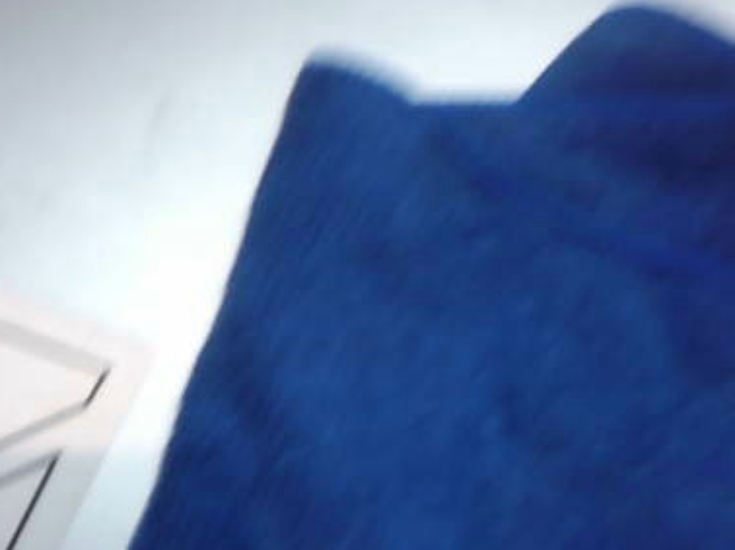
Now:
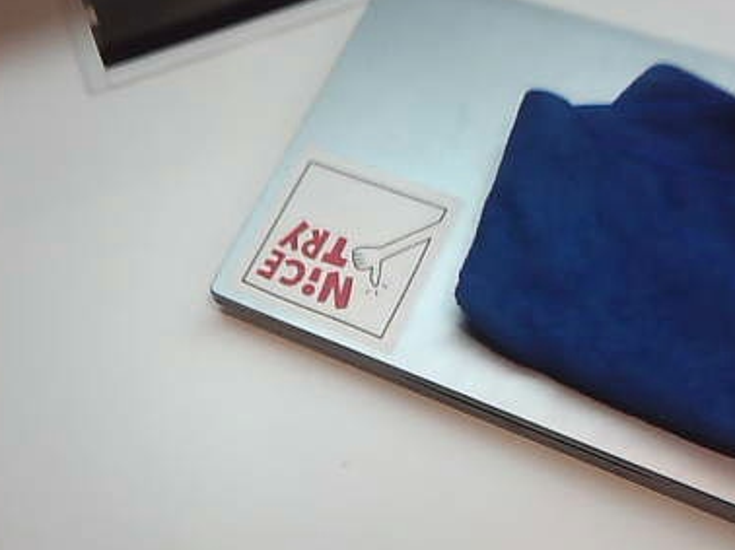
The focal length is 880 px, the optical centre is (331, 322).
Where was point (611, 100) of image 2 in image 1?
[517, 91]
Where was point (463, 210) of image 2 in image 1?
[151, 377]
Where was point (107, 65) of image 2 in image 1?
out of view
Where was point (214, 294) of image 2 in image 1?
out of view
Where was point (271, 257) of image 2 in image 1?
out of view
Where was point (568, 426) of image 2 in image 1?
out of view
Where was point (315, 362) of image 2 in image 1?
out of view
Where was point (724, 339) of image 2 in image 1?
out of view
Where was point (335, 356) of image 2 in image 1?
out of view
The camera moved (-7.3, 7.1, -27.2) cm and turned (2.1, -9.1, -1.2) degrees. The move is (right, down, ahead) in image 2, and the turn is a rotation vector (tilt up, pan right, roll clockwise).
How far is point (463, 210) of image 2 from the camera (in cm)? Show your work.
In image 1: (151, 377)
Lens distortion: small
Corrected for the turn = (151, 377) rotated by (-2.1, 9.1, 1.2) degrees = (291, 406)
Disparity in y = 406 − 210 = 196 px
Pixels from centre = 406 − 322 = 84 px
Depth = (focal length × move down − pixels from centre × move ahead) / disparity = (880 × 7.1 − 84 × (-27.2)) / 196 = (6248 − (-2284.8)) / 196 = 8532.8 / 196 = 43.5 cm
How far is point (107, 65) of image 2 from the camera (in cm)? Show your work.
In image 1: out of view, so can't triangulate
Estimated depth ≈ 52.7 cm
